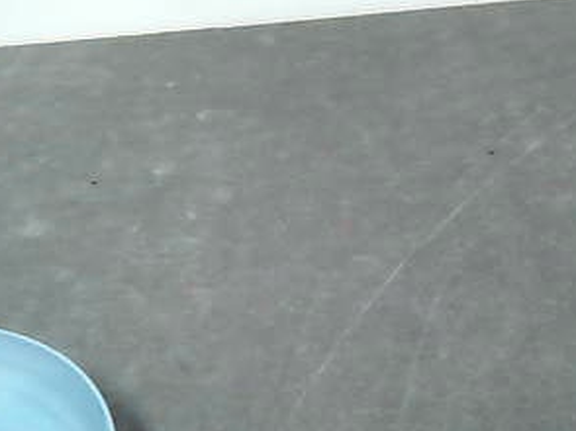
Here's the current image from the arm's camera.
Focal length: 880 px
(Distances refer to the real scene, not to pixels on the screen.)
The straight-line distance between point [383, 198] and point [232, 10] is 34.8 centimetres.
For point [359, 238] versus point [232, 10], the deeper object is point [232, 10].
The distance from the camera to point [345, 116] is 56.2 centimetres.
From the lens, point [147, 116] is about 59.1 centimetres away.
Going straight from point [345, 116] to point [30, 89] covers 24.8 centimetres.
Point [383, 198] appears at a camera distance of 46.1 centimetres.
